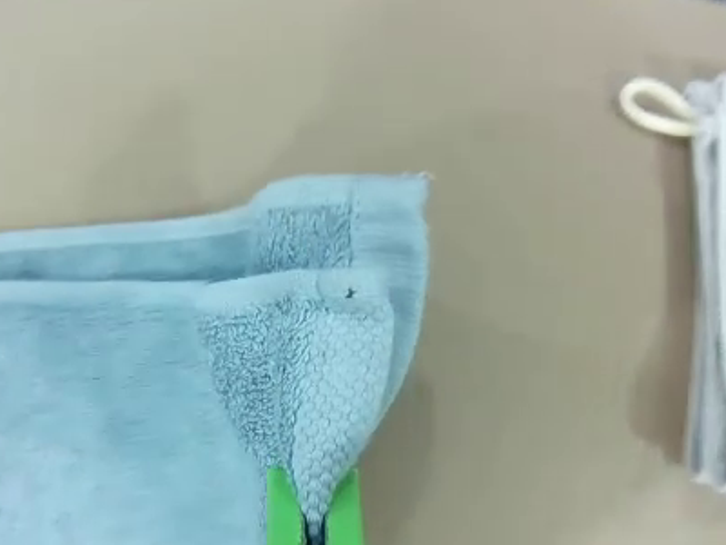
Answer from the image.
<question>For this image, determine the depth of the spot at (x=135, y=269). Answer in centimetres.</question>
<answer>22.8cm</answer>
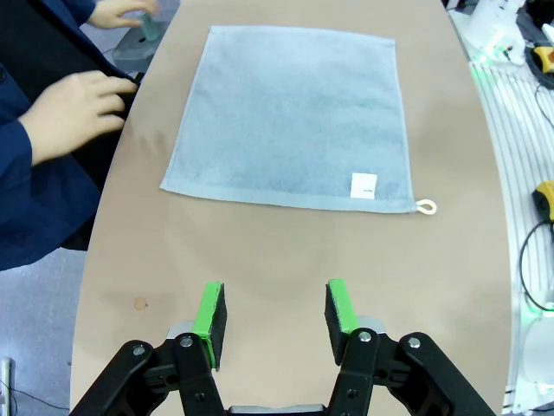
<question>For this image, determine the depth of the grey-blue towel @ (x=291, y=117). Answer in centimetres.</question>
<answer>44.1cm</answer>
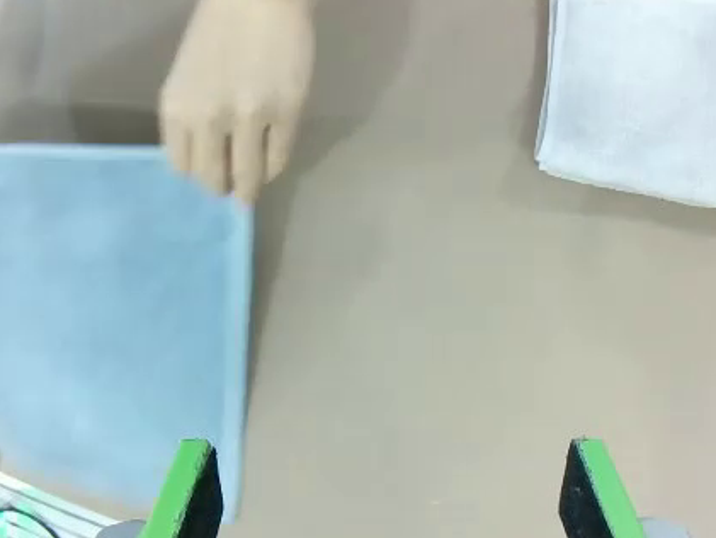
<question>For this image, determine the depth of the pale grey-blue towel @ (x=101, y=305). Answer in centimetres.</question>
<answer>48.8cm</answer>
